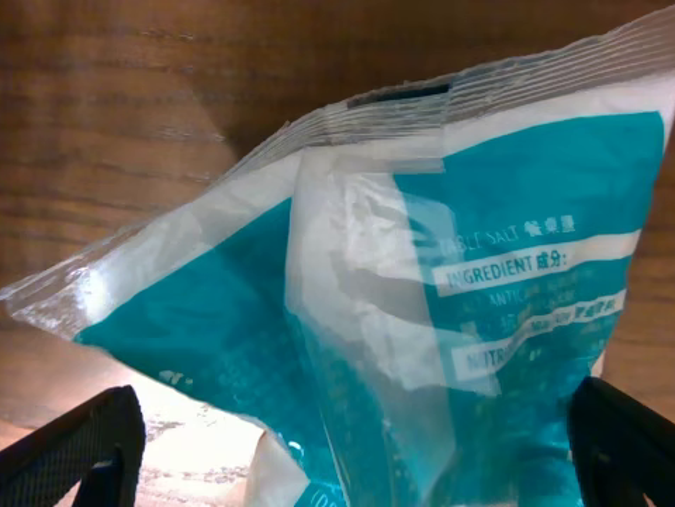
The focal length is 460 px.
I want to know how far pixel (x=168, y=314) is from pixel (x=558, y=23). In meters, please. 0.098 meters.
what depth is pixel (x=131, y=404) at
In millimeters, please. 93 millimeters.
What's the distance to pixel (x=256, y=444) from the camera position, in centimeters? 13.7 centimeters.
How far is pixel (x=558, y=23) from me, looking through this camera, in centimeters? 9.4 centimeters.
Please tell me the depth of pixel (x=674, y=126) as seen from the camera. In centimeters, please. 9.7 centimeters.
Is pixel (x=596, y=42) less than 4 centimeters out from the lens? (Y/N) N.
